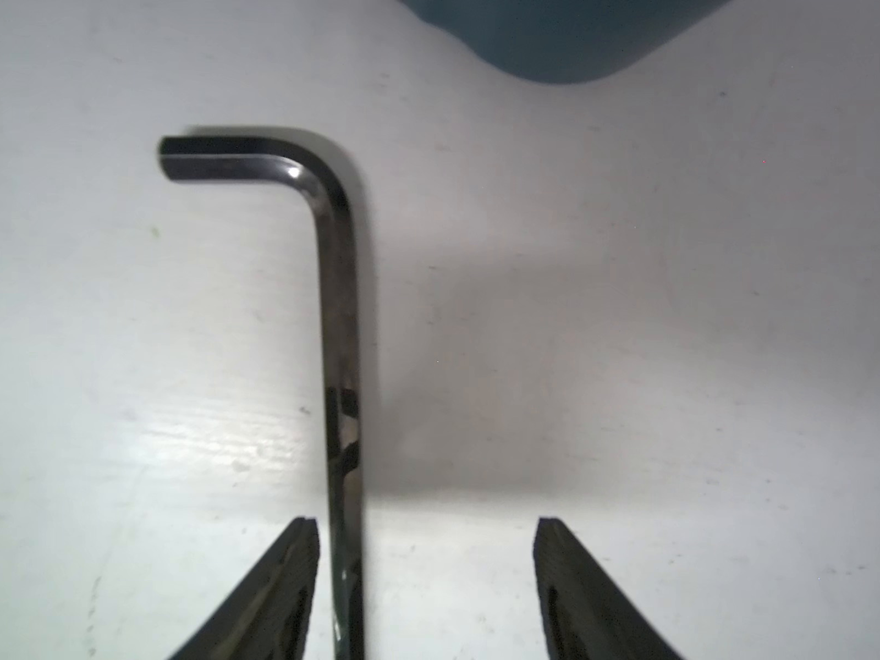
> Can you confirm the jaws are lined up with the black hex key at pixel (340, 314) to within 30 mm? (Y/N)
N
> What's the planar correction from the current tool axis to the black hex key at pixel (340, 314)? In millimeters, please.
Move the gripper 23 mm to the left and 43 mm up.
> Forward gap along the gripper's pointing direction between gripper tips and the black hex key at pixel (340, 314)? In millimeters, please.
Looks like 35 mm.
